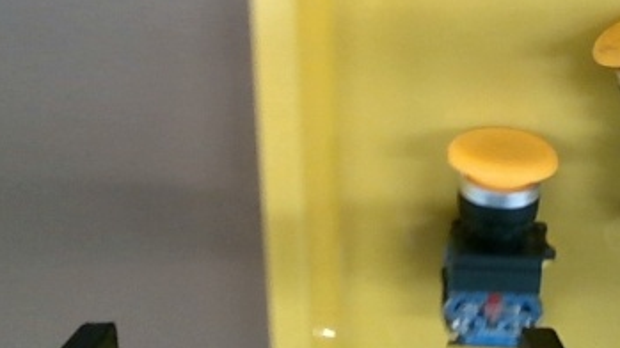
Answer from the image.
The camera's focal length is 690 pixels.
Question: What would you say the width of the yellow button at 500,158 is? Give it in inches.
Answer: 1.5 inches.

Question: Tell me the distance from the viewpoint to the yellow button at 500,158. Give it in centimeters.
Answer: 24.2 centimeters.

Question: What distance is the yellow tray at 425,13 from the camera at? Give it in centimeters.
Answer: 25.7 centimeters.

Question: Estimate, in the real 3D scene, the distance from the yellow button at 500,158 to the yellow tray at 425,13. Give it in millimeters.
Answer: 60 millimeters.

